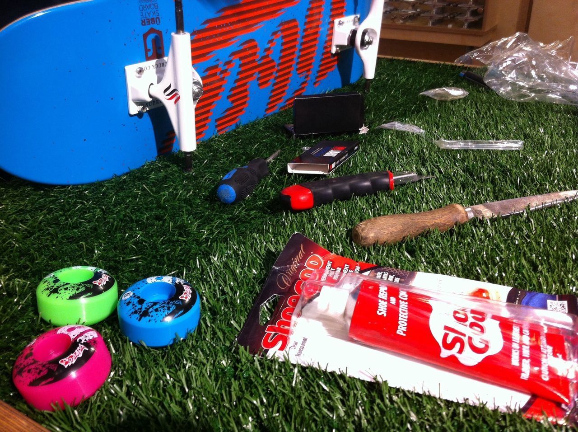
(1) Please tell me the depth of the black rectangular case at [328, 113] as seen from the camera. Measure in cm.
Solution: 95
(2) What's the distance to the screwdriver with red handle at [343, 188] from the camera position? Measure in cm.
Solution: 77
(3) Depth estimate for the point at [21, 331], please. Measure in cm.
Solution: 61
(4) Taking depth into account, what's the distance between the black rectangular case at [328, 113] and the screwdriver with blue handle at [243, 180]? Measure in cm.
Solution: 21
(5) What is the true 3D distance from the clear plastic package at [479, 144] to the screwdriver with red handle at [343, 188]? Measure in cm.
Solution: 25
(6) Along the viewing direction, how far away is the wooden knife handle at [407, 225]? Measure in cm.
Solution: 70
(7) Tell me how far into the scene the clear plastic package at [479, 144] sits, measured from the camera. Measure in cm.
Solution: 93
(8) Give the depth of the screwdriver with blue handle at [243, 180] relative to the camera. Measure in cm.
Solution: 78
